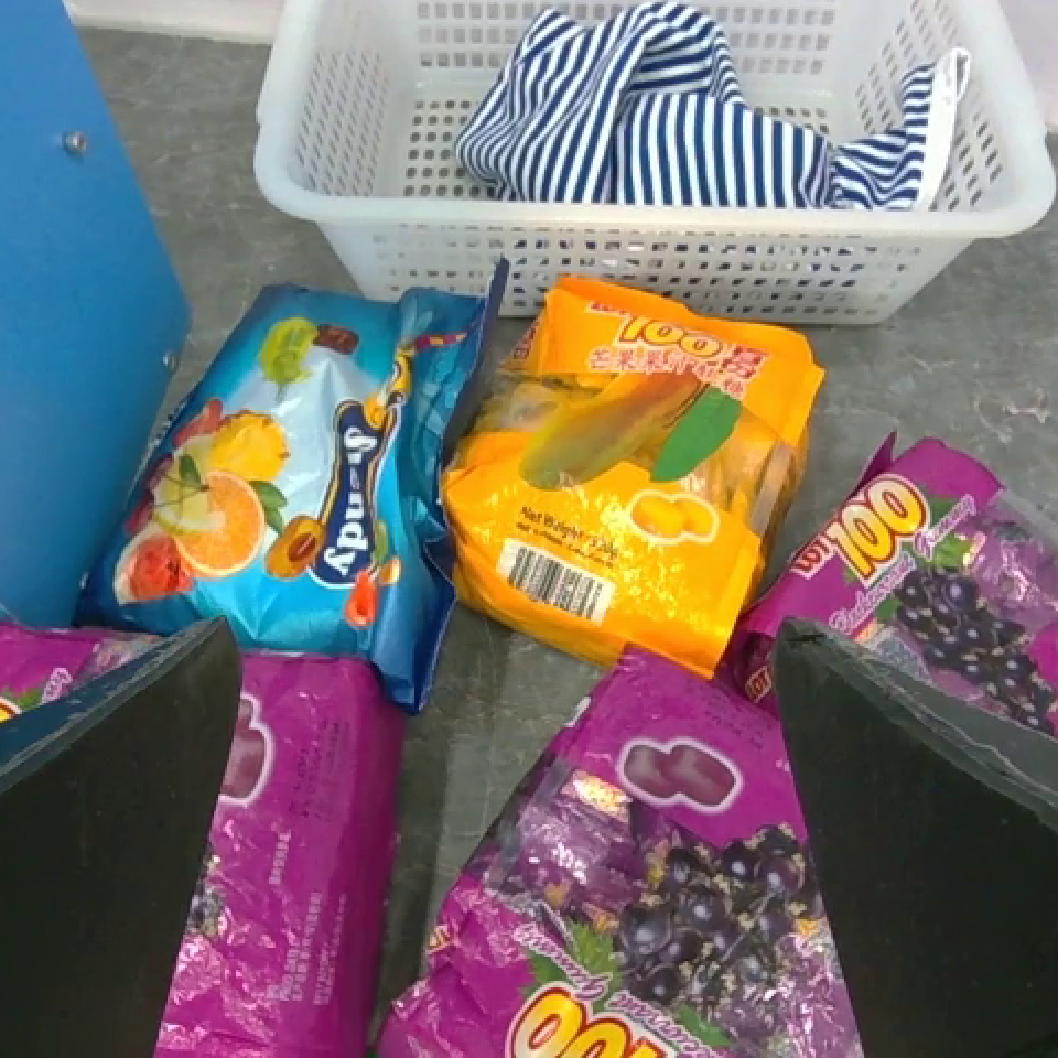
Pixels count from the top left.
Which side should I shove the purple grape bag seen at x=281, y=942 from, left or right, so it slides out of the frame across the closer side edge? right
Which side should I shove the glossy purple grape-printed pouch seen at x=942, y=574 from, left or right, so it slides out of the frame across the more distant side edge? right
